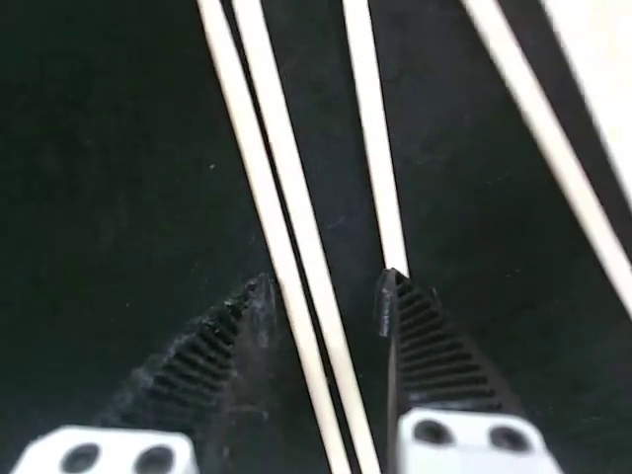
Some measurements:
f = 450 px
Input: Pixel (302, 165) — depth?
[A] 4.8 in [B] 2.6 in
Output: A
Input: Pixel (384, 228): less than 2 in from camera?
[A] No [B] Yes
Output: A
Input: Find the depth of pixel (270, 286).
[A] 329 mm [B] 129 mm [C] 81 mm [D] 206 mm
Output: B
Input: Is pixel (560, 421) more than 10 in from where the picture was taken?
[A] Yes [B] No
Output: B
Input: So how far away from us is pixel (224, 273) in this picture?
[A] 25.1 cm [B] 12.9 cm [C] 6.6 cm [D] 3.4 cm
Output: B
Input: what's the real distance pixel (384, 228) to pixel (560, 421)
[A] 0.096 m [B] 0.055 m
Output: A
